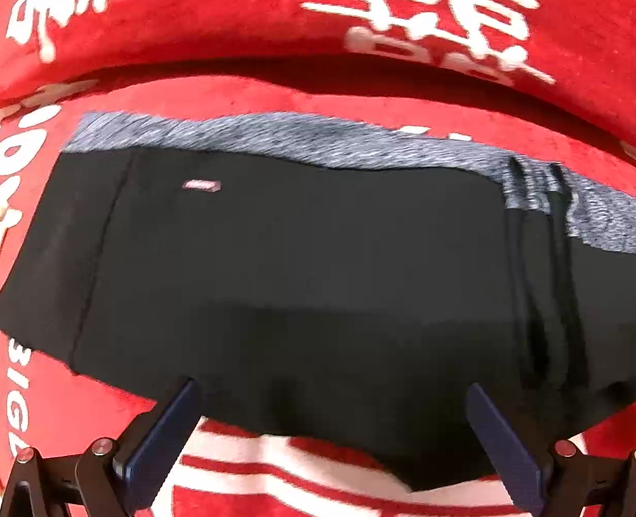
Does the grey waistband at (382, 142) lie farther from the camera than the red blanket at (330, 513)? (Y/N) Y.
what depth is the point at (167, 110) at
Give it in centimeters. Around 23.6 centimeters.
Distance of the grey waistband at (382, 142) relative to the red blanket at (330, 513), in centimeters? Around 23.8 centimeters.
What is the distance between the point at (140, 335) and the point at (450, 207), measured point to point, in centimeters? Around 19.4 centimeters.
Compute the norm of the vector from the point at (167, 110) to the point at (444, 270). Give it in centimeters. Around 25.6 centimeters.
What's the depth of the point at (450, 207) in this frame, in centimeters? Around 18.0 centimeters.
